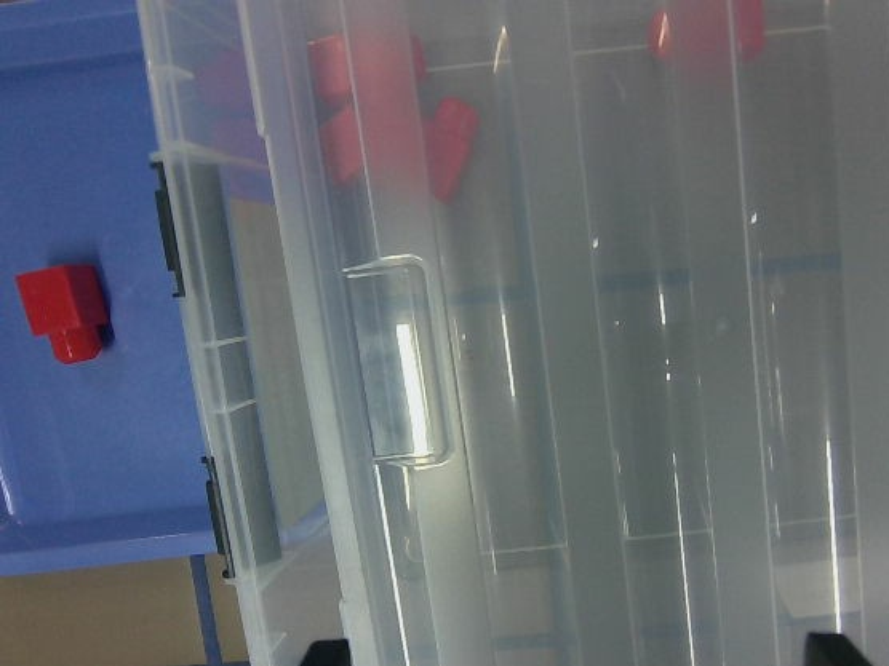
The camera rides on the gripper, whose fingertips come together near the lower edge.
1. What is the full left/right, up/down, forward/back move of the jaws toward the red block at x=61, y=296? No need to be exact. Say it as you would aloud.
left by twenty-eight centimetres, up by eight centimetres, forward by twenty-eight centimetres
